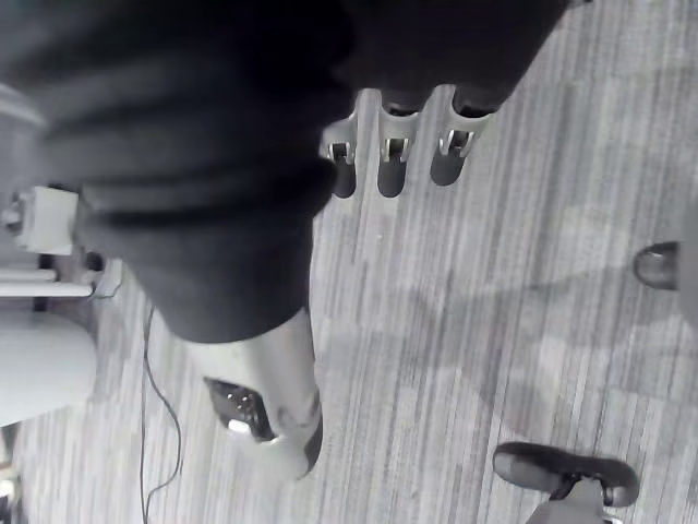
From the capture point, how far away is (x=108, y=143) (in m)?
0.07

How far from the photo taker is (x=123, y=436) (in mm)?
1015

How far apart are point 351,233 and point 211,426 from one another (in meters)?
0.61

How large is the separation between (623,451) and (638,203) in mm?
389

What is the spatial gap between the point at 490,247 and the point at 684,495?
461mm

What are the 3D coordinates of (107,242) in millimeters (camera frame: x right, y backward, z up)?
(-43, -61, 6)

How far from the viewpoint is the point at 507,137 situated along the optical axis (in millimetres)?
625

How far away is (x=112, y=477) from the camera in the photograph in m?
1.02

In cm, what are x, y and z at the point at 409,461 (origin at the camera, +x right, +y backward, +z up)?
(13.3, -62.2, -35.2)

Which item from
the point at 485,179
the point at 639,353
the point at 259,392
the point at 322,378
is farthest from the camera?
the point at 322,378

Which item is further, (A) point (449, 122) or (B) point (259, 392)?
(A) point (449, 122)

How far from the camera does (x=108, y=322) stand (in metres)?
1.12

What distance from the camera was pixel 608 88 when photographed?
0.56 meters

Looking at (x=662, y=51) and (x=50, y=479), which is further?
(x=50, y=479)

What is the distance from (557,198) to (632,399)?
340 millimetres

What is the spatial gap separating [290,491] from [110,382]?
0.74 meters

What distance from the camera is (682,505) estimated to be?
17.81 inches

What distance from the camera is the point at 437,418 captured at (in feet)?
1.99

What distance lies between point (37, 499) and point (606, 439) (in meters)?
1.91

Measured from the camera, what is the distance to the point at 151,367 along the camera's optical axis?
0.98 m

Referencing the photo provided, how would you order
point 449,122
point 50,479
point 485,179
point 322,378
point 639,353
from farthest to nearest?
point 50,479, point 322,378, point 485,179, point 639,353, point 449,122

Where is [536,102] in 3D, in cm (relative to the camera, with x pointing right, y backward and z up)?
(36.7, -61.0, 32.2)

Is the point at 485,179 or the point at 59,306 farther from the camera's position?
the point at 59,306
